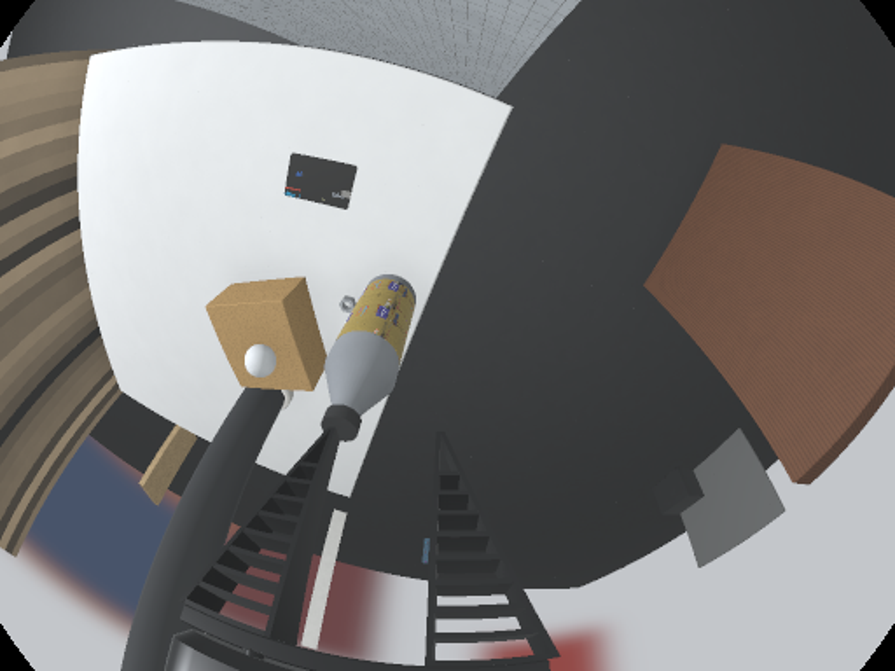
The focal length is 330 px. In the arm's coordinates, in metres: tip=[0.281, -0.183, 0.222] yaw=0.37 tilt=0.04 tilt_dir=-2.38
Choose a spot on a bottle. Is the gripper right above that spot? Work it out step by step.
Bottle: at (367, 353)
Going straight down, the gripper lands at: (437, 230)
Gap right in the picture ≈ -0.049 m
Gap up in the picture ≈ -0.062 m
Picture right, in the arm's axes = (cos(yaw), sin(yaw)) = (cos(0.37), sin(0.37)) = (0.932, 0.362)
Picture up, in the arm's axes = (-sin(yaw), cos(yaw)) = (-0.362, 0.932)
Move = gap right × picture right + gap up × picture up = -0.049 × (0.932, 0.362) + (-0.062) × (-0.362, 0.932) = (-0.023, -0.076) m
New position = tip + move = (0.281, -0.183) + (-0.023, -0.076) = (0.258, -0.259) m
Length of the move = √((-0.023)² + (-0.076)²) = 0.079 m
Lined up (within 0.02 m)? 0.079 ≥ 0.02, so no
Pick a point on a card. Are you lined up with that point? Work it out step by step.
Card: at (320, 180)
Going straight down, the gripper lands at: (437, 230)
Gap right in the picture ≈ -0.136 m
Gap up in the picture ≈ 0.065 m
Picture right, in the arm's axes = (cos(yaw), sin(yaw)) = (cos(0.37), sin(0.37)) = (0.932, 0.362)
Picture up, in the arm's axes = (-sin(yaw), cos(yaw)) = (-0.362, 0.932)
Move = gap right × picture right + gap up × picture up = -0.136 × (0.932, 0.362) + 0.065 × (-0.362, 0.932) = (-0.150, 0.011) m
New position = tip + move = (0.281, -0.183) + (-0.150, 0.011) = (0.131, -0.172) m
Length of the move = √((-0.150)² + 0.011²) = 0.150 m
Lined up (within 0.02 m)? 0.150 ≥ 0.02, so no
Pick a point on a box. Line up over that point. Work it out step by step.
Box: at (271, 325)
Going straight down, the gripper lands at: (437, 230)
Gap right in the picture ≈ -0.201 m
Gap up in the picture ≈ -0.092 m
Picture right, in the arm's axes = (cos(yaw), sin(yaw)) = (cos(0.37), sin(0.37)) = (0.932, 0.362)
Picture up, in the arm's axes = (-sin(yaw), cos(yaw)) = (-0.362, 0.932)
Move = gap right × picture right + gap up × picture up = -0.201 × (0.932, 0.362) + (-0.092) × (-0.362, 0.932) = (-0.154, -0.159) m
New position = tip + move = (0.281, -0.183) + (-0.154, -0.159) = (0.127, -0.342) m
Length of the move = √((-0.154)² + (-0.159)²) = 0.221 m
Lined up to begin with (within 0.02 m)? 0.221 ≥ 0.02, so no
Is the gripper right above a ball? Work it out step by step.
Ball: at (259, 360)
Going straight down, the gripper lands at: (437, 230)
Gap right in the picture ≈ -0.210 m
Gap up in the picture ≈ -0.118 m
Picture right, in the arm's axes = (cos(yaw), sin(yaw)) = (cos(0.37), sin(0.37)) = (0.932, 0.362)
Picture up, in the arm's axes = (-sin(yaw), cos(yaw)) = (-0.362, 0.932)
Move = gap right × picture right + gap up × picture up = -0.210 × (0.932, 0.362) + (-0.118) × (-0.362, 0.932) = (-0.153, -0.186) m
New position = tip + move = (0.281, -0.183) + (-0.153, -0.186) = (0.128, -0.369) m
Length of the move = √((-0.153)² + (-0.186)²) = 0.241 m
Lined up (within 0.02 m)? 0.241 ≥ 0.02, so no
